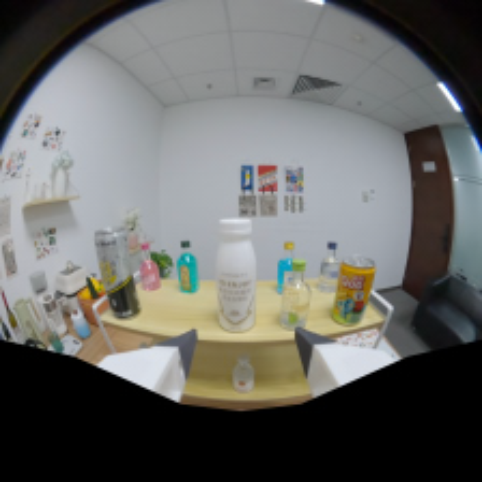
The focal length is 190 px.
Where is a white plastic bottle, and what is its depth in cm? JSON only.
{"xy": [237, 259], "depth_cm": 21.6}
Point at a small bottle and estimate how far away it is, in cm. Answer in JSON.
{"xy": [298, 295], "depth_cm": 22.4}
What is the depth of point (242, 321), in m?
0.23
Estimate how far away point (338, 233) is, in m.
2.03
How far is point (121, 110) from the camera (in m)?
1.01
